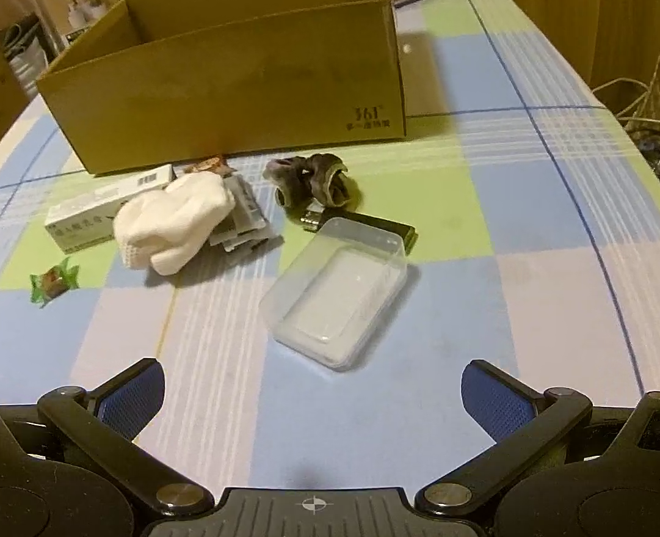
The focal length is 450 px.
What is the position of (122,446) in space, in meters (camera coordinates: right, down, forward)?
(-0.035, 0.031, 0.068)

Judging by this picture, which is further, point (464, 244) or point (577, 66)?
point (577, 66)

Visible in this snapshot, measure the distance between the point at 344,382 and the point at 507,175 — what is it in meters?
0.211

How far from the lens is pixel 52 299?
1.115 ft

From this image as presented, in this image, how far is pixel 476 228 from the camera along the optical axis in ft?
1.033

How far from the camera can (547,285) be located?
0.273m

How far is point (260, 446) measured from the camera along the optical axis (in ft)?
0.787

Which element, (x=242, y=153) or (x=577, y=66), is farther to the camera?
(x=577, y=66)

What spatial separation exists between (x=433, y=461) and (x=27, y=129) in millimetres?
706

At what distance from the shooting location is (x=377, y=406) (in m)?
0.245

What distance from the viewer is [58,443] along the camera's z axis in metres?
0.074

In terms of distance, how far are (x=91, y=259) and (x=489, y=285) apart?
0.322 metres

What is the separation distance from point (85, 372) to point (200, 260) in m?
0.122

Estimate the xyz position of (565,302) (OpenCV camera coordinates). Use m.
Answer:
(0.149, 0.022, 0.262)

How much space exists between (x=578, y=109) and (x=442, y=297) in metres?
0.264

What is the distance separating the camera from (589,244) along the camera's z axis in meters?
0.285

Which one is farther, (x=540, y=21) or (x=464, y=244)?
(x=540, y=21)

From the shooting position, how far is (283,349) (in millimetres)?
279

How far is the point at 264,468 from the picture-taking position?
0.231 m

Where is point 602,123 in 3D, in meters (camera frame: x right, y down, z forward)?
(0.262, -0.135, 0.365)

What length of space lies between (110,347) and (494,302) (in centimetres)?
26.4

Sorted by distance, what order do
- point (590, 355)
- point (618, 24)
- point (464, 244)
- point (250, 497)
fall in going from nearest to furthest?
point (250, 497) → point (590, 355) → point (464, 244) → point (618, 24)

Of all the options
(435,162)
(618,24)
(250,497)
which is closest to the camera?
(250,497)
